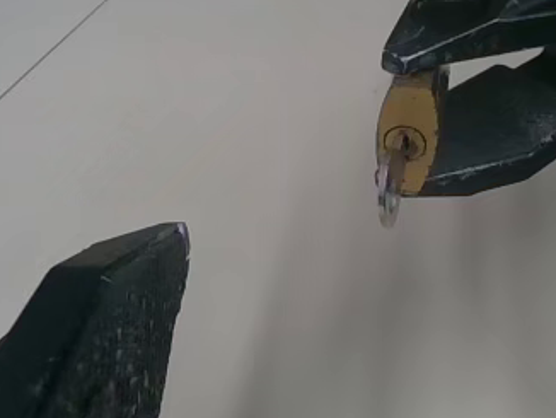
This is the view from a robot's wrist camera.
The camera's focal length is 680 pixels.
Can you tell how far the key at pixel (x=388, y=197) is from the camera?
A. 0.08m B. 0.12m C. 0.30m D. 0.19m
B.
How far is the key at pixel (x=388, y=197) to pixel (x=543, y=287)?
A. 0.05m B. 0.09m C. 0.37m D. 0.19m
D.
I'd like to know the distance between pixel (x=425, y=306) and pixel (x=103, y=255).
A. 0.21m B. 0.37m
A.
Can you tell how far pixel (x=103, y=255) is from the camera?
A. 0.04m B. 0.02m C. 0.08m
C.
Quick check: how far is pixel (x=43, y=348) from pixel (x=106, y=394), in m? Roughly is fine.
0.01m.
How much distance lies between pixel (x=439, y=24) and pixel (x=490, y=81), point to point?
A. 0.04m B. 0.09m
A.
What's the distance from my viewpoint to pixel (x=490, y=81)?
A. 0.09m B. 0.03m C. 0.05m D. 0.15m
D.
What's the difference between how far pixel (x=439, y=24) is and how far pixel (x=43, y=348) is from the camera?
A. 0.04m B. 0.07m
A.
